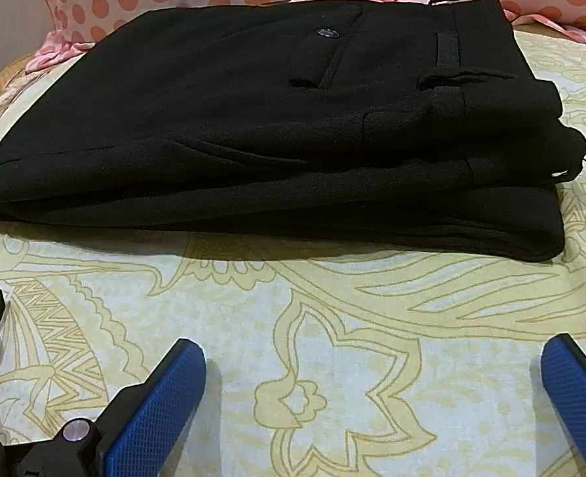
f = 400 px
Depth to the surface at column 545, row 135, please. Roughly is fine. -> Roughly 12cm.
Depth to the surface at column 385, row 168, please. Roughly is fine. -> Roughly 13cm.
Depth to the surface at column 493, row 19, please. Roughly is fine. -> Roughly 21cm.
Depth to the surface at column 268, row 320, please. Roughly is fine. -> Roughly 13cm.
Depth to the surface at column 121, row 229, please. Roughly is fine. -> Roughly 18cm.
